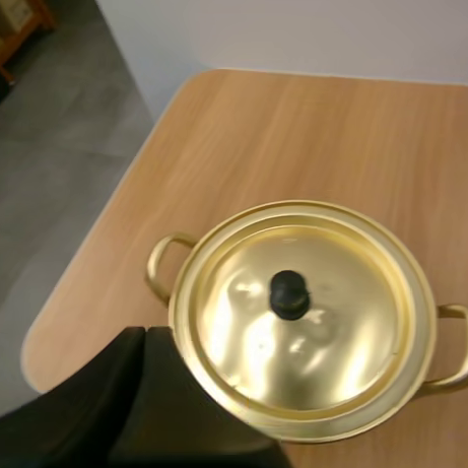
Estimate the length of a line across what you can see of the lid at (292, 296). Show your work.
Actual size ≈ 16.8 cm
Edge pixels: (261, 205), (340, 438)
Size in pixels = sqrt((340 - 261)^2 + (438 - 205)^2) = 246 px
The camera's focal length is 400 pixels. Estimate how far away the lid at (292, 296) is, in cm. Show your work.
Depth = focal length * actual size / size in pixels = 400 * 16.8 / 246 = 27.3 cm
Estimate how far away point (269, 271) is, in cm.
28.0
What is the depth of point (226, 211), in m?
0.407
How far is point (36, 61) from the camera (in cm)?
219.8
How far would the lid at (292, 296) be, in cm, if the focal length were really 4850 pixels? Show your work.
Depth = focal length * actual size / size in pixels = 4850 * 16.8 / 246 = 331.2 cm
